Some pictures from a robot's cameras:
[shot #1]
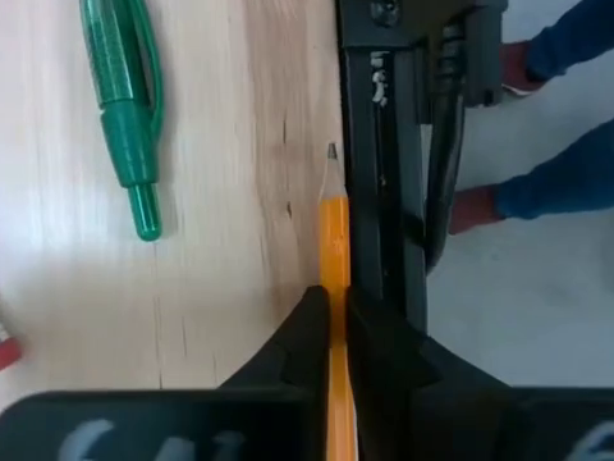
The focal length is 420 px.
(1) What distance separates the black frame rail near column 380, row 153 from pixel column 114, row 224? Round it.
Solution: Roughly 6cm.
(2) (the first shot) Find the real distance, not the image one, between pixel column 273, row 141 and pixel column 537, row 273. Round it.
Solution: Roughly 85cm.
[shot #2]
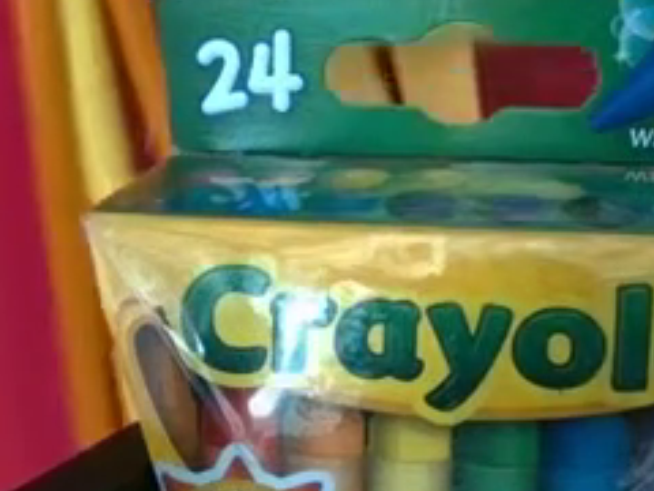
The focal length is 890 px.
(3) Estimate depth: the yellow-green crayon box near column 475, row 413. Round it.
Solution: Roughly 7cm.
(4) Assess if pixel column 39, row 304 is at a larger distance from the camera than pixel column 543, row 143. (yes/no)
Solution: Yes.
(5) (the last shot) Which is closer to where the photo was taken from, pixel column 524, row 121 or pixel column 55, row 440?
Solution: Pixel column 524, row 121.
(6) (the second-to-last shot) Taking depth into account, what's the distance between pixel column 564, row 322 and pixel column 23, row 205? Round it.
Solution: Roughly 95cm.
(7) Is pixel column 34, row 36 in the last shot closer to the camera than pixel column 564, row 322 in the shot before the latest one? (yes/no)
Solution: Yes.
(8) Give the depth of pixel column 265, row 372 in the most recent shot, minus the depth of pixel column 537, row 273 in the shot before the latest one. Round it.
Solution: -73cm.
